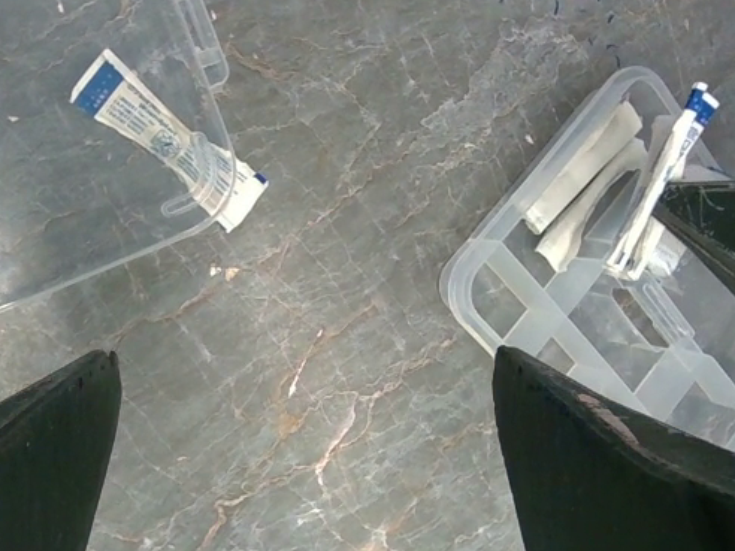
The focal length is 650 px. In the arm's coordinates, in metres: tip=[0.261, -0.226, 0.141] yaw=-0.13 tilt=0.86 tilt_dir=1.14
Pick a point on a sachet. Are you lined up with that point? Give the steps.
Sachet: at (169, 163)
Spot straight below the gripper: (204, 306)
Error right in the picture: about -0.015 m
Error up in the picture: about 0.059 m
Picture right, in the arm's axes = (cos(yaw), sin(yaw)) = (cos(-0.13), sin(-0.13)) = (0.992, -0.130)
Picture up, in the arm's axes = (-sin(yaw), cos(yaw)) = (0.130, 0.992)
Move = error right * picture right + error up * picture up = -0.015 * (0.992, -0.130) + 0.059 * (0.130, 0.992) = (-0.007, 0.060) m
Goal = tip + move = (0.261, -0.226) + (-0.007, 0.060) = (0.254, -0.166) m
Length of the move = sqrt((-0.007)^2 + 0.060^2) = 0.060 m
Lined up (within 0.02 m)? 0.060 >= 0.02, so no
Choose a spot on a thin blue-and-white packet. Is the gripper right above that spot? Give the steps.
Thin blue-and-white packet: at (673, 148)
Spot straight below the gripper: (204, 306)
Error right in the picture: about 0.193 m
Error up in the picture: about 0.067 m
Picture right, in the arm's axes = (cos(yaw), sin(yaw)) = (cos(-0.13), sin(-0.13)) = (0.992, -0.130)
Picture up, in the arm's axes = (-sin(yaw), cos(yaw)) = (0.130, 0.992)
Move = error right * picture right + error up * picture up = 0.193 * (0.992, -0.130) + 0.067 * (0.130, 0.992) = (0.200, 0.041) m
Goal = tip + move = (0.261, -0.226) + (0.200, 0.041) = (0.461, -0.185) m
Length of the move = sqrt(0.200^2 + 0.041^2) = 0.204 m
Lined up (within 0.02 m)? 0.204 >= 0.02, so no
